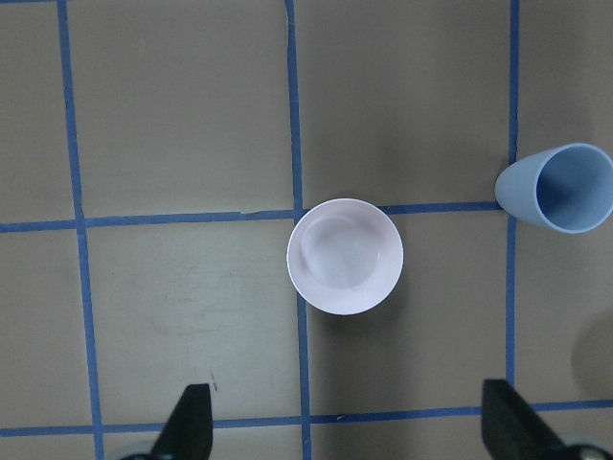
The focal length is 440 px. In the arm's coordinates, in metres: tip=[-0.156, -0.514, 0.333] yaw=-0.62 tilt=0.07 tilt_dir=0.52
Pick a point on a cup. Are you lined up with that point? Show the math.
Cup: pixel (558, 189)
Where the gripper would land: (314, 268)
Gap right in the picture ≈ 0.256 m
Gap up in the picture ≈ 0.081 m
Picture right, in the arm's axes = (cos(yaw), sin(yaw)) = (cos(-0.62), sin(-0.62)) = (0.814, -0.581)
Picture up, in the arm's axes = (-sin(yaw), cos(yaw)) = (0.581, 0.814)
Move = gap right × picture right + gap up × picture up = 0.256 × (0.814, -0.581) + 0.081 × (0.581, 0.814) = (0.255, -0.083) m
Goal = tip + move = (-0.156, -0.514) + (0.255, -0.083) = (0.099, -0.597) m
Distance to move = √(0.255² + (-0.083)²) = 0.268 m
Lined up (within 0.02 m)? 0.268 ≥ 0.02, so no
